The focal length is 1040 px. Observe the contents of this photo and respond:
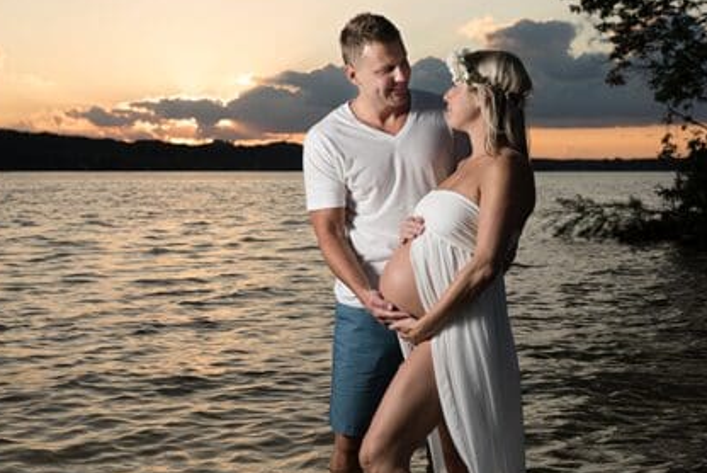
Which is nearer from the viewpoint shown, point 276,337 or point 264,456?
point 264,456

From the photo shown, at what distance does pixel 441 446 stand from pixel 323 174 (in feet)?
5.08

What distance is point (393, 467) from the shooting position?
4884 mm

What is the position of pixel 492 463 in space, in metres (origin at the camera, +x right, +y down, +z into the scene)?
(0.65, 1.06, 4.87)

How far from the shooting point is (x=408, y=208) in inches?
201

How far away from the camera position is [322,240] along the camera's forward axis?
17.0 feet

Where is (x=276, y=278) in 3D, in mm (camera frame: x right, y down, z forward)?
(-1741, 937, 23386)

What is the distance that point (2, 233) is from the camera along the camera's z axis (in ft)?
125

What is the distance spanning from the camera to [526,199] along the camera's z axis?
177 inches

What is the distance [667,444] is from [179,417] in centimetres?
418

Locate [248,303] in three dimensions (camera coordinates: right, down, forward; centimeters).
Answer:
(-187, 120, 1860)

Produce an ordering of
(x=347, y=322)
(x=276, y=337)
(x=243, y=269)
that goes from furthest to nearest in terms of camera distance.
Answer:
1. (x=243, y=269)
2. (x=276, y=337)
3. (x=347, y=322)

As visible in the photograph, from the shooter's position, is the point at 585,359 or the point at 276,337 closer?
the point at 585,359

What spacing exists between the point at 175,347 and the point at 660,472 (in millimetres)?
7820

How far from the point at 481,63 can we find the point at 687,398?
6.35m

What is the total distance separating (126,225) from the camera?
46.4m

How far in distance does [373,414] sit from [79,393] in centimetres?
577

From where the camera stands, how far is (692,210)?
29093 mm

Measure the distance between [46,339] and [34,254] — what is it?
51.9ft

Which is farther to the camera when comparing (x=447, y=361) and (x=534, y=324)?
(x=534, y=324)

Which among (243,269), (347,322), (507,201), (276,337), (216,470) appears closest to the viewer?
(507,201)

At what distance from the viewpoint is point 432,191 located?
4.75m

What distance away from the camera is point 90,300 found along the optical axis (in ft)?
62.0
